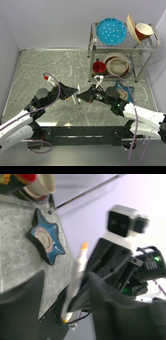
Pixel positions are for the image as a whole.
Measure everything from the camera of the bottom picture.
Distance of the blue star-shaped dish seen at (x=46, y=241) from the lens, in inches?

21.4 in

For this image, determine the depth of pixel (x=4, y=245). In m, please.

0.352 m

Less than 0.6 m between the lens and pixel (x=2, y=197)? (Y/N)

Y

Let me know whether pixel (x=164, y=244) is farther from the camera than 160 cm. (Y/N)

N

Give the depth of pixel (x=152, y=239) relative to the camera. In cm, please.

69.1 cm

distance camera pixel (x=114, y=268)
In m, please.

0.192 m

